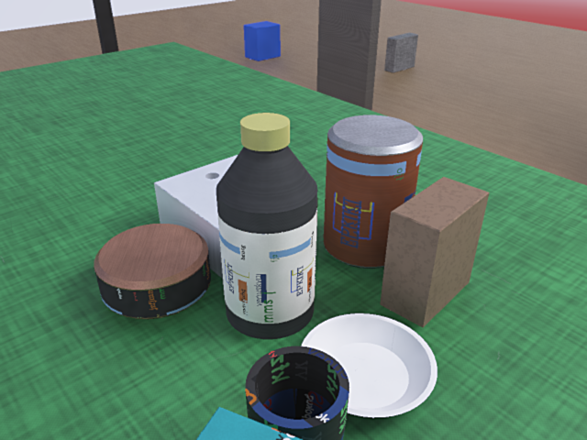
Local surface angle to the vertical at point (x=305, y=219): 0 deg
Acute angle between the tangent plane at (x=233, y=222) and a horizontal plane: 90 deg
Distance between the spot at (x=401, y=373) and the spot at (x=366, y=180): 141 millimeters
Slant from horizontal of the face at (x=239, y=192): 56 deg
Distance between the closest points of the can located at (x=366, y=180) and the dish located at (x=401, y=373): 71 millimeters
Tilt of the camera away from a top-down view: 58 deg
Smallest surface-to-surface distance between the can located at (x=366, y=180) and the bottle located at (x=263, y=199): 46 millimeters
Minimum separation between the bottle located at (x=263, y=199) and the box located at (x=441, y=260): 50 millimeters
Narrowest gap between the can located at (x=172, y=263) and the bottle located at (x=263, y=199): 18 millimeters
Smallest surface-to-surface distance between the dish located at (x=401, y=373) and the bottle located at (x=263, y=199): 16 millimeters
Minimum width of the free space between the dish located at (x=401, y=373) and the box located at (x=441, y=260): 22 millimeters
